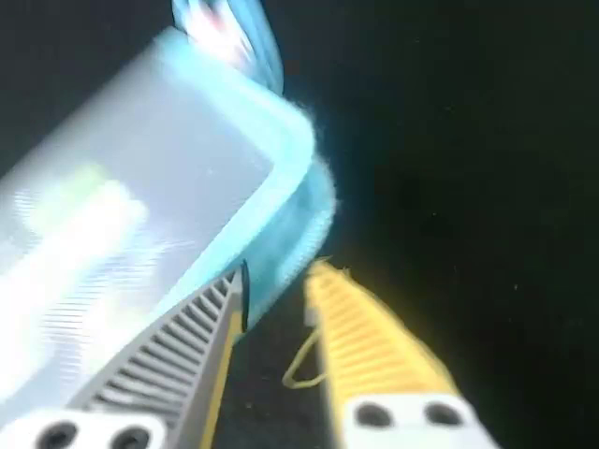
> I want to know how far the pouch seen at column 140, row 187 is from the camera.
0.221 metres
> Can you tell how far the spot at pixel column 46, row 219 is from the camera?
0.225 metres
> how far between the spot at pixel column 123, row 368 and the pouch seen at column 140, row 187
0.147 metres
